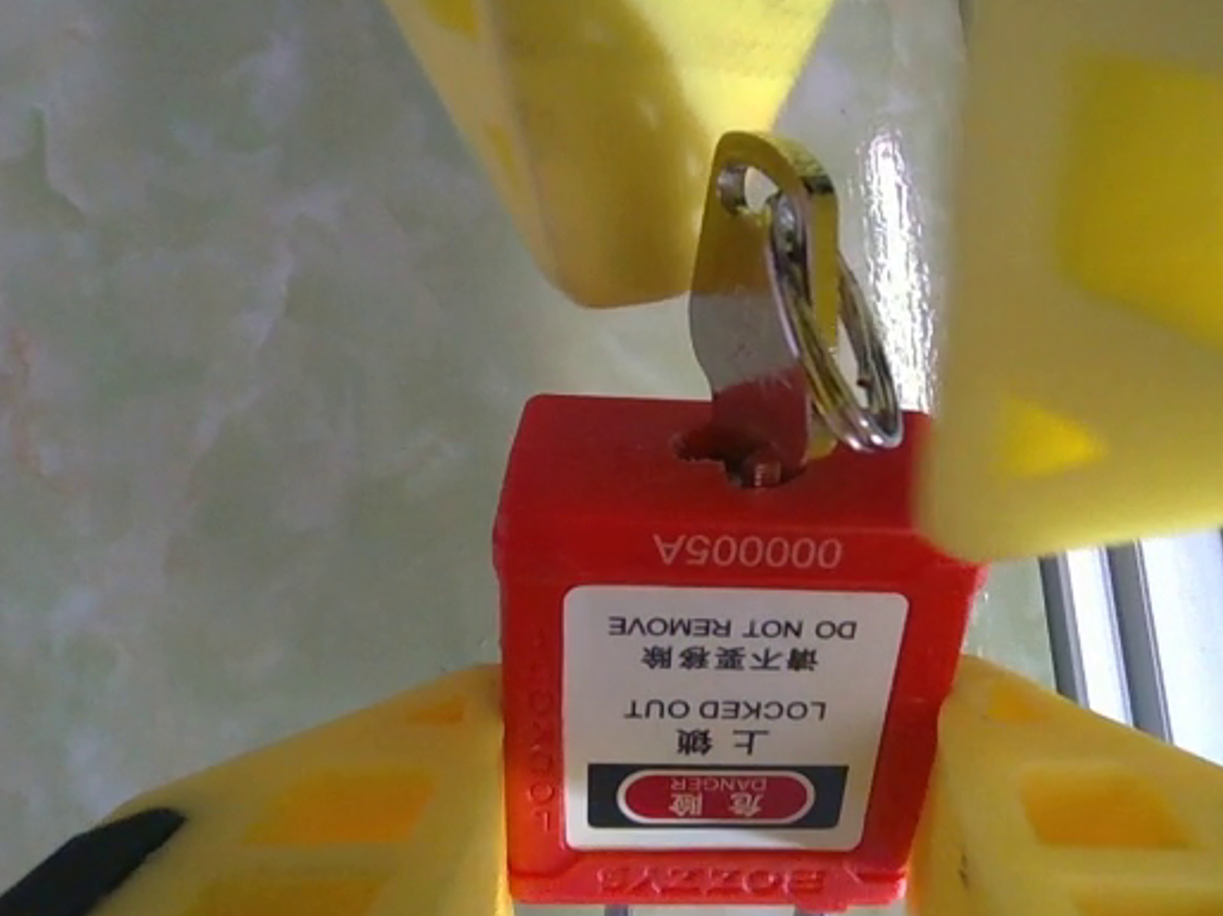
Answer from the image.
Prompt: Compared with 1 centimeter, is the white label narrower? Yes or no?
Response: No.

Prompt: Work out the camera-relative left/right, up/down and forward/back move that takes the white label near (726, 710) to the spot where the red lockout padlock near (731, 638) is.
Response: 0.0 centimeters to the right, 0.7 centimeters up and 0.3 centimeters back.

